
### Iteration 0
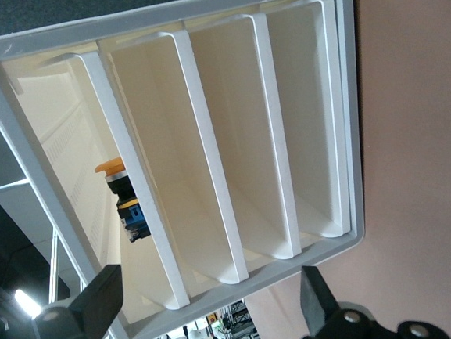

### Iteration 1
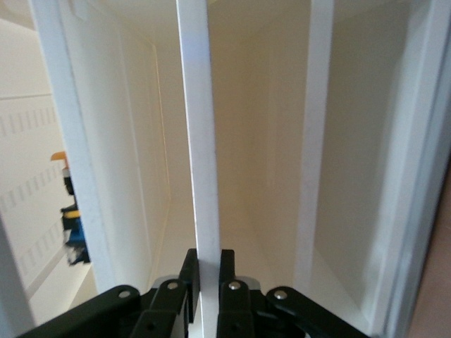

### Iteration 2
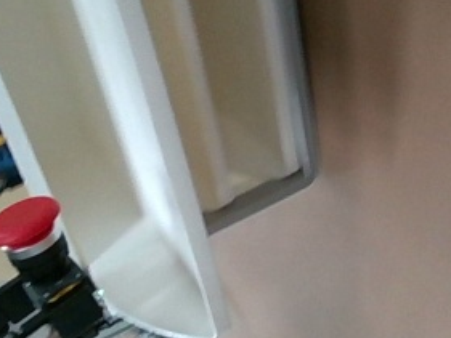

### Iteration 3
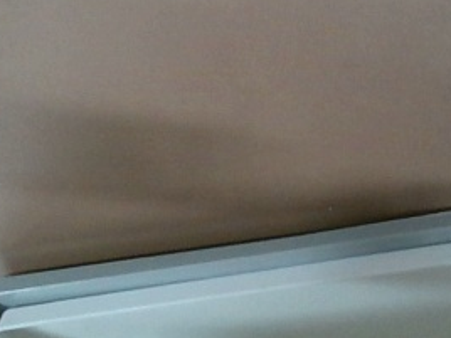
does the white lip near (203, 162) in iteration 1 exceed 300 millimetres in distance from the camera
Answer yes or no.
no
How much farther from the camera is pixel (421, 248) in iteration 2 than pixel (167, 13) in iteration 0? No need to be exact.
228 millimetres
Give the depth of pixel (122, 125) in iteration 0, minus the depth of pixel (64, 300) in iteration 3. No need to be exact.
-48 millimetres
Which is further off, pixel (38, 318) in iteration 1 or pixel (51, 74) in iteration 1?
pixel (38, 318) in iteration 1
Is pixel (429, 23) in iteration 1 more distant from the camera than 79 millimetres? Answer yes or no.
yes
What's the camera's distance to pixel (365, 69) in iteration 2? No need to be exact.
414 millimetres
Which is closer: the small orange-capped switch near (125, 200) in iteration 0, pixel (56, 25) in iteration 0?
pixel (56, 25) in iteration 0
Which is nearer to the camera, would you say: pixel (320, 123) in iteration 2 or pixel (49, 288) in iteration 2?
pixel (49, 288) in iteration 2
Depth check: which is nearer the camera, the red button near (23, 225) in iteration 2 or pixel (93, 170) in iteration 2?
the red button near (23, 225) in iteration 2
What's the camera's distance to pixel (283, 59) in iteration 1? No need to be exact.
193 millimetres
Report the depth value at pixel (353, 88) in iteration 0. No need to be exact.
286 millimetres
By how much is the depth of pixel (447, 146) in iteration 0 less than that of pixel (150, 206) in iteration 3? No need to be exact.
55 millimetres
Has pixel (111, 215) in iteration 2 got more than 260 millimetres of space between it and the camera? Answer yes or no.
yes
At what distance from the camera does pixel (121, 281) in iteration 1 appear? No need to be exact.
185 millimetres
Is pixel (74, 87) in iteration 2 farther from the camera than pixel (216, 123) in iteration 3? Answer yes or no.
yes
